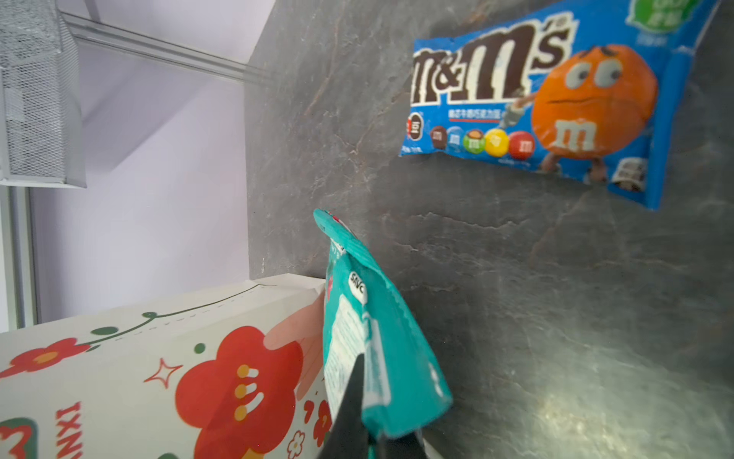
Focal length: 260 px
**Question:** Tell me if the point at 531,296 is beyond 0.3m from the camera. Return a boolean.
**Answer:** false

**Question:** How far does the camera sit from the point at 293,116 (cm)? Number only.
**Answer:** 35.8

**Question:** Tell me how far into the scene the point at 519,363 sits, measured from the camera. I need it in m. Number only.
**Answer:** 0.121

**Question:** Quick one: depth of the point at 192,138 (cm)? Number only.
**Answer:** 62.4

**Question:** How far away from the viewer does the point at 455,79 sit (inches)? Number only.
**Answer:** 4.5

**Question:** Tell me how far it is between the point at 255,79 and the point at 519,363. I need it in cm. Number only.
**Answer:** 61.2

